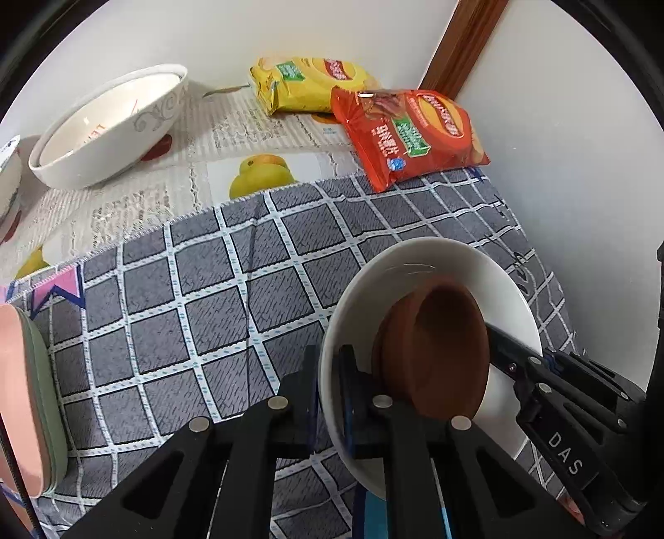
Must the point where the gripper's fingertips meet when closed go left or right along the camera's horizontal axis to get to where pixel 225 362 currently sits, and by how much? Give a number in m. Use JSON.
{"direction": "left", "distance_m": 0.059}

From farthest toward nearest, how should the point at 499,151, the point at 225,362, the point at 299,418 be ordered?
the point at 499,151 → the point at 225,362 → the point at 299,418

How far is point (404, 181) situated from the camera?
234mm

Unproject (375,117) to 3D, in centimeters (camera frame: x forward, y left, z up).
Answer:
(18.6, -4.2, 15.2)

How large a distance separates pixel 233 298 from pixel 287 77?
0.238 meters

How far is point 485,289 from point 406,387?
3.21 inches

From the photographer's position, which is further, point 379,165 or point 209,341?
point 379,165

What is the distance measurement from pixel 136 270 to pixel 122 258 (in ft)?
0.065

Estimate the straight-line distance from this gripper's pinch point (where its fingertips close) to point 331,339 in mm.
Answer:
48

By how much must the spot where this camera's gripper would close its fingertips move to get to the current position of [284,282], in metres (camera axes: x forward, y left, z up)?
(0.030, 0.027, 0.039)

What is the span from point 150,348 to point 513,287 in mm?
214

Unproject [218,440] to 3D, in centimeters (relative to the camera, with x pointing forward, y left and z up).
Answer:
(6.2, 3.3, -4.6)

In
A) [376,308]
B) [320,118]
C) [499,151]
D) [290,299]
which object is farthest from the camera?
[499,151]

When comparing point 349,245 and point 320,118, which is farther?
point 320,118

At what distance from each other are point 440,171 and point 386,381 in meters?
0.264

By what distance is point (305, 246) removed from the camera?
17.4cm

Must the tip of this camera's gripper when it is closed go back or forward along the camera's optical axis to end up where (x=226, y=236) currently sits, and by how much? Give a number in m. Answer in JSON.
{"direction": "forward", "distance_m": 0.034}

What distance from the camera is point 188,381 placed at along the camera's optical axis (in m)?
0.126

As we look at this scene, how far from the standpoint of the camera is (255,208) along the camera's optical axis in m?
0.176

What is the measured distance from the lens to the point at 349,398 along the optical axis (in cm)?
8.0

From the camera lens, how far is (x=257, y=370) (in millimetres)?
137

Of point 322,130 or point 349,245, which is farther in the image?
point 322,130

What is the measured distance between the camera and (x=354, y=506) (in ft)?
0.373

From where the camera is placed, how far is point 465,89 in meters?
0.327

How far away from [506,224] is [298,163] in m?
0.240

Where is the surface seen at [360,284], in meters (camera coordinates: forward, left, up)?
(0.095, -0.012, 0.002)

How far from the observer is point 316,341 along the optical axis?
5.98 inches
